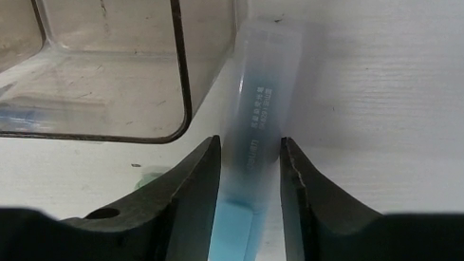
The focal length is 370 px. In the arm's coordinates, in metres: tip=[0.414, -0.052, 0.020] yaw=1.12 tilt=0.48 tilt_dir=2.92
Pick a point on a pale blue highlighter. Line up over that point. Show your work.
Pale blue highlighter: at (264, 88)
Spot straight below the gripper: (250, 145)
Gap right in the image ≈ 0.006 m
Gap up in the image ≈ 0.025 m
Image right, in the arm's axes = (cos(yaw), sin(yaw)) = (cos(1.12), sin(1.12)) = (0.436, 0.900)
Image up, in the arm's axes = (-sin(yaw), cos(yaw)) = (-0.900, 0.436)
Move = gap right × image right + gap up × image up = 0.006 × (0.436, 0.900) + 0.025 × (-0.900, 0.436) = (-0.020, 0.016) m
Goal = tip + move = (0.414, -0.052) + (-0.020, 0.016) = (0.394, -0.036) m
Distance to move = √((-0.020)² + 0.016²) = 0.026 m
Lined up before moving (within 0.02 m)? 0.026 ≥ 0.02, so no
